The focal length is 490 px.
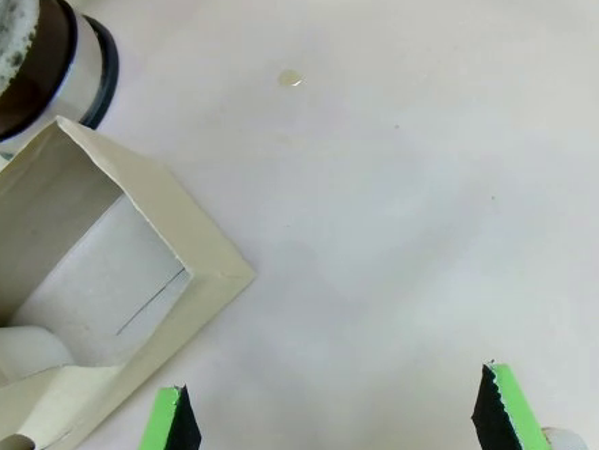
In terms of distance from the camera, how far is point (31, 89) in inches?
8.65

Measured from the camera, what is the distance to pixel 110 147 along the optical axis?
19.0cm

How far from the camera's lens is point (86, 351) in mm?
253

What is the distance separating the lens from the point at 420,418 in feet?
0.725

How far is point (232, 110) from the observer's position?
0.843 feet

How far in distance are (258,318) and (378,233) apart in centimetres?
7.2

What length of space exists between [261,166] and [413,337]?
0.374ft

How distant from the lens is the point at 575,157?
22.5 centimetres

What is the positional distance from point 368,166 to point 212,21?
0.125 meters

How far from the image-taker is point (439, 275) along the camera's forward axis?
229mm

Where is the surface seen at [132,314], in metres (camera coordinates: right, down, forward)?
(-0.090, 0.047, 0.251)

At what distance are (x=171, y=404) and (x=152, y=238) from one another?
148 mm

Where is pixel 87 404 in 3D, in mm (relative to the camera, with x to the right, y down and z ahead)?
(-98, 81, 202)

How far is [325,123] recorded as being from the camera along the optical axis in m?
0.248

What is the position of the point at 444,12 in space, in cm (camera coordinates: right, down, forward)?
(7.9, -11.7, 24.6)

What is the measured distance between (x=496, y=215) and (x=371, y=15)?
0.126 m

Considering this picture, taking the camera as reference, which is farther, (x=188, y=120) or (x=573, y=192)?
(x=188, y=120)

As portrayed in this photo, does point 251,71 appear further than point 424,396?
Yes

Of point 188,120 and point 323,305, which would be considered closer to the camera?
point 323,305

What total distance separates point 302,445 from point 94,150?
6.62 inches

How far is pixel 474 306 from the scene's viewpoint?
0.736 ft
